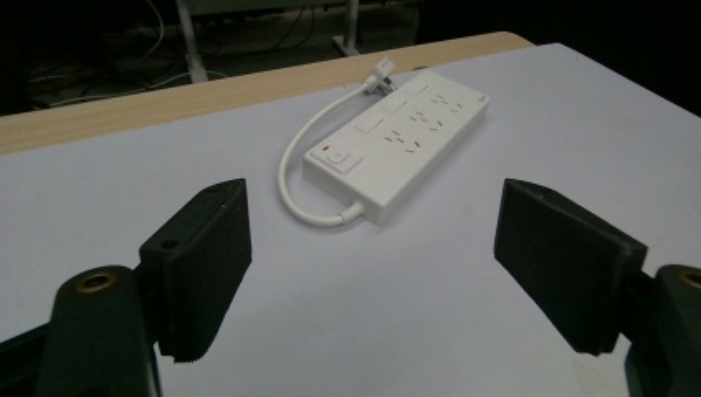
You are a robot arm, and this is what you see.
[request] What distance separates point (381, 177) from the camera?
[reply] 29.3 cm
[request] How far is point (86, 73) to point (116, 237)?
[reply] 168.2 cm
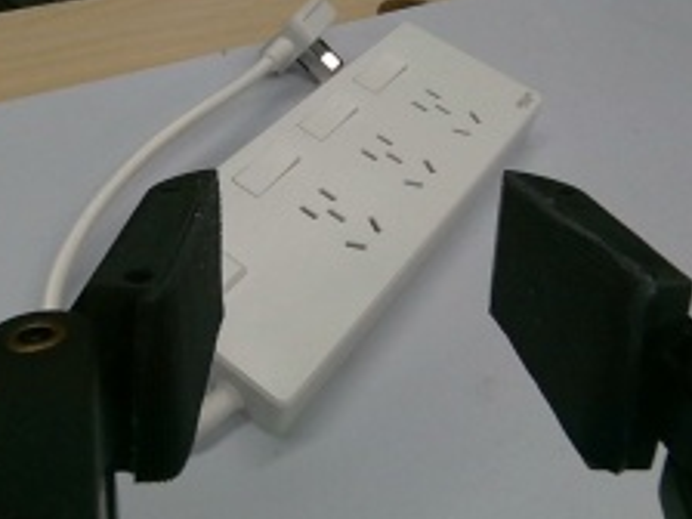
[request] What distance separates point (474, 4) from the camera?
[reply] 41.1 cm
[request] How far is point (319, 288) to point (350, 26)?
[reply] 19.7 cm
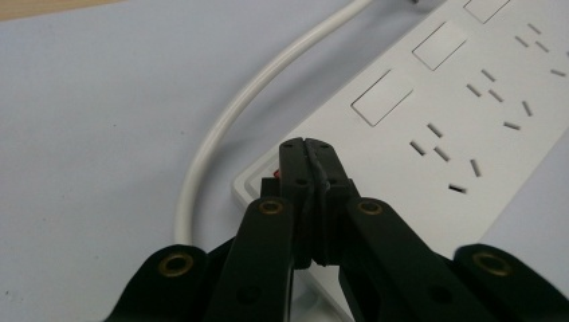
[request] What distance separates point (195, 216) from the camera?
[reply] 13.0 cm
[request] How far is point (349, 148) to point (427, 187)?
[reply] 3.5 cm
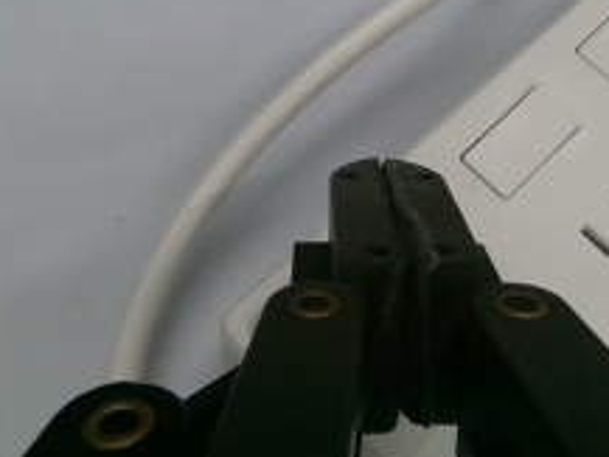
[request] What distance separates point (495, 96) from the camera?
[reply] 13.5 cm
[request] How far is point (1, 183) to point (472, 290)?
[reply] 11.7 cm
